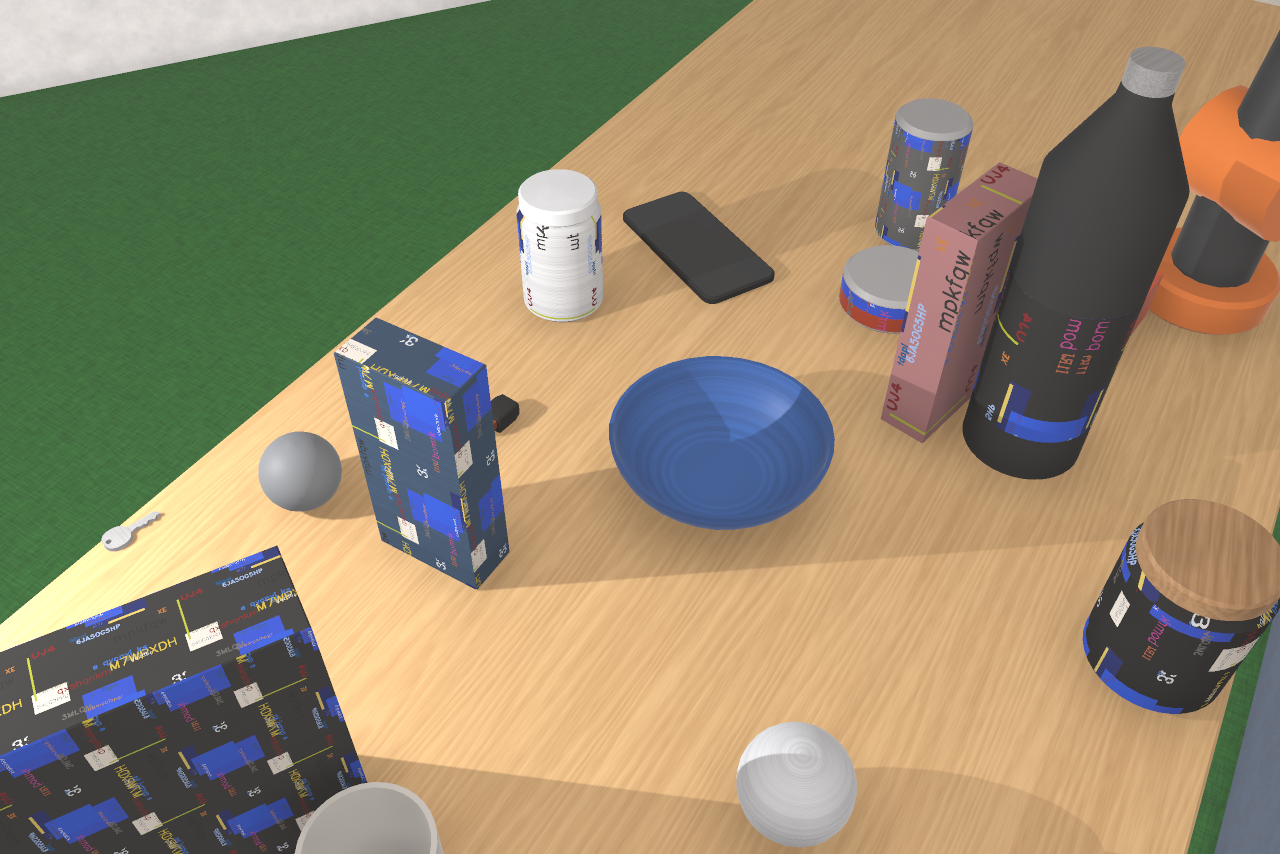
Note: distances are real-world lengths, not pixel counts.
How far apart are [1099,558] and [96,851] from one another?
0.637 metres

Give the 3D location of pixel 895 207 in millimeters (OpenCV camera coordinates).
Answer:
(228, -196, 993)

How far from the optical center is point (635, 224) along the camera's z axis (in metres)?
1.032

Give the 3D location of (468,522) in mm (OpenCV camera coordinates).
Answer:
(-108, 60, 703)

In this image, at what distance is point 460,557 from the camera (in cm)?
73.3

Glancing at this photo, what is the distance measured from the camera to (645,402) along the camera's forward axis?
2.745ft

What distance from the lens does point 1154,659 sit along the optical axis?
655 mm

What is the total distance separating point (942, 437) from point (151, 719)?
0.593 m

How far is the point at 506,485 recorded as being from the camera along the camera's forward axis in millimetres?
818

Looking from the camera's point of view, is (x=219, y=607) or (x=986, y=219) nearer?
(x=219, y=607)

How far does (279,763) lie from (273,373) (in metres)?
1.611

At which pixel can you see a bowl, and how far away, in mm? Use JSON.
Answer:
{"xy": [721, 441], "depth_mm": 845}

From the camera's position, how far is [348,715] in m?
0.686

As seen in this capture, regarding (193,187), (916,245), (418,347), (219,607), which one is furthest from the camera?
(193,187)

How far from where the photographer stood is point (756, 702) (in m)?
0.694

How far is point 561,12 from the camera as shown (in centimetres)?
307.9

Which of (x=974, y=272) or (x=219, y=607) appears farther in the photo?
(x=974, y=272)

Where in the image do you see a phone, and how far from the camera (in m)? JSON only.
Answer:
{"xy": [698, 247], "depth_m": 1.008}

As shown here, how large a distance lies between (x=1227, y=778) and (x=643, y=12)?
2397 millimetres
